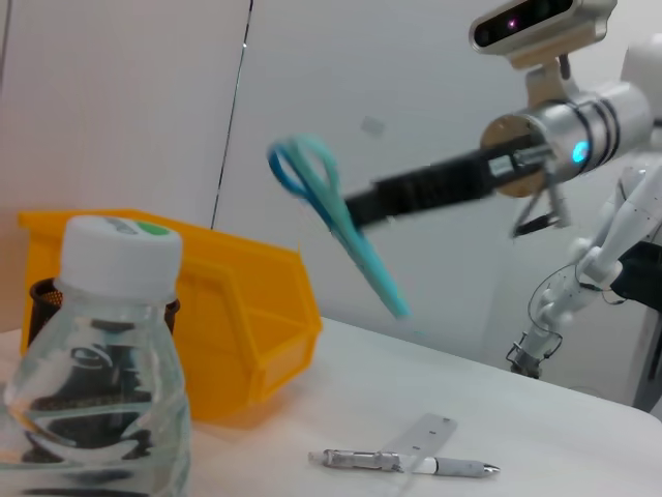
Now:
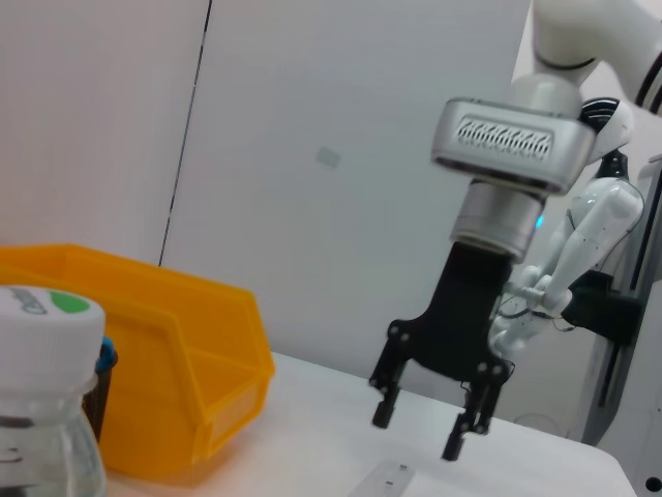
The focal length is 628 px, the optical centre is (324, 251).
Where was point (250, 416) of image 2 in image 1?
[299, 368]
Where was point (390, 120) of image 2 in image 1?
[434, 88]
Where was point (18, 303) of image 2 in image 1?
[111, 226]
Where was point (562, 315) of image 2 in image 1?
[611, 287]
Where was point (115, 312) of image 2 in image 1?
hidden
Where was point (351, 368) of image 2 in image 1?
[392, 332]
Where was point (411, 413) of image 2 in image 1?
[453, 374]
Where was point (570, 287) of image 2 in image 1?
[620, 258]
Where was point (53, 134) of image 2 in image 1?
[112, 105]
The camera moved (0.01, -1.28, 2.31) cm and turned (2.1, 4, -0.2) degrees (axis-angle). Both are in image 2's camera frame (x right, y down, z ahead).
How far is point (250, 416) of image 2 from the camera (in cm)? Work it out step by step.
Match in image 1: (299, 368)
Lens distortion: small
Without the rotation = (299, 368) rotated by (-2.1, -4, 0.2) degrees = (254, 393)
Parallax in y = 393 - 416 = -23 px
Pixels from centre = 393 - 251 = 142 px
Depth = (focal length * move down - pixels from centre * move ahead) / parallax = (628 * (-1.28) - 142 * 2.31) / (-23) = (-803.84 - 328.02) / (-23) = -1131.86 / (-23) = 49.2 cm
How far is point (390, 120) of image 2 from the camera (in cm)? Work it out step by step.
Match in image 1: (434, 88)
Lens distortion: small
Without the rotation = (434, 88) rotated by (-2.1, -4, 0.2) degrees = (389, 114)
Parallax in y = 114 - 120 = -6 px, too small to triangulate
Estimated depth: about 80.3 cm
